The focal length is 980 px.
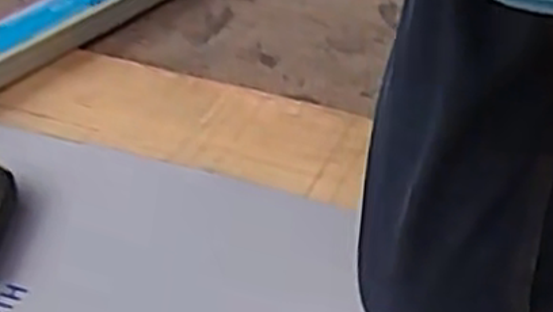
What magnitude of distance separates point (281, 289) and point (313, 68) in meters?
0.249

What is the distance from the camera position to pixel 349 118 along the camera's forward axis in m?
0.783

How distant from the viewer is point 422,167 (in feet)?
1.603

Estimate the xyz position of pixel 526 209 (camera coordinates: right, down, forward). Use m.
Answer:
(0.130, 0.028, 0.499)

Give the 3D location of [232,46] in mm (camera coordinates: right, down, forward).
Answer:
(-40, -100, 907)

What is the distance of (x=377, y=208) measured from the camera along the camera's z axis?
53.7cm

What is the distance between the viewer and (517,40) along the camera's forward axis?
460 millimetres

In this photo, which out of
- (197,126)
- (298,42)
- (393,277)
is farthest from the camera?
(298,42)

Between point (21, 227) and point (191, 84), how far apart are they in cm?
22.4

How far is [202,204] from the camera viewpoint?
2.327ft

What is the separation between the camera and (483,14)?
0.458m

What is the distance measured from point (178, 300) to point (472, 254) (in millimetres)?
240

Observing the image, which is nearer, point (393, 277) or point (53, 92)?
point (393, 277)

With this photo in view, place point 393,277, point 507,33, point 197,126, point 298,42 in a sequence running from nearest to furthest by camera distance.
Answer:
point 507,33
point 393,277
point 197,126
point 298,42

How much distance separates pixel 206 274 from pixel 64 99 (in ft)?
0.721

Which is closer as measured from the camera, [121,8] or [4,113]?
[4,113]

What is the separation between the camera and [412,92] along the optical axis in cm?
50.2

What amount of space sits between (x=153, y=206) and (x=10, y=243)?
0.334ft

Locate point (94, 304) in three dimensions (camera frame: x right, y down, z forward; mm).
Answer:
(-117, 96, 635)

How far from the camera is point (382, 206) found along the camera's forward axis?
0.528 meters

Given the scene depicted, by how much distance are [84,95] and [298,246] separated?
0.238 metres

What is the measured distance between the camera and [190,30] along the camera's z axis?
3.038 feet

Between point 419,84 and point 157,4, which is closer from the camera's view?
point 419,84
